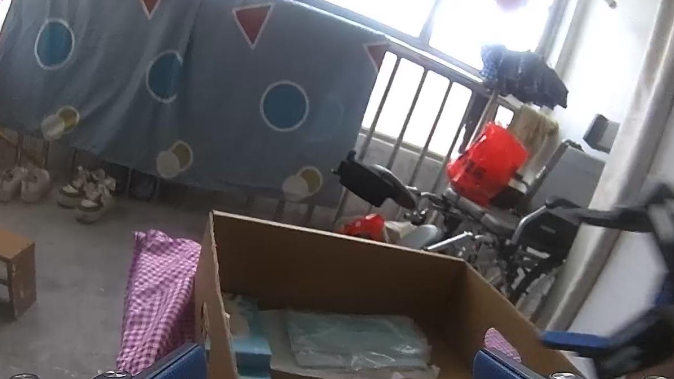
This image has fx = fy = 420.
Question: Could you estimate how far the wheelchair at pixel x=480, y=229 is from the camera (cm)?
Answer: 145.0 cm

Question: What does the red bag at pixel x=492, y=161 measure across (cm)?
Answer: 21.7 cm

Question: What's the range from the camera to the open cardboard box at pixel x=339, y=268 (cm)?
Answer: 52.4 cm

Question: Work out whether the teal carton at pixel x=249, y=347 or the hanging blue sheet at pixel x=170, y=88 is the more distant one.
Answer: the hanging blue sheet

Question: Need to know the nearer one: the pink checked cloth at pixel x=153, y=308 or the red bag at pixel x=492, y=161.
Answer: the pink checked cloth

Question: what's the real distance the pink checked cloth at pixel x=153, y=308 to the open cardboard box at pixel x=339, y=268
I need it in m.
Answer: 0.228 m

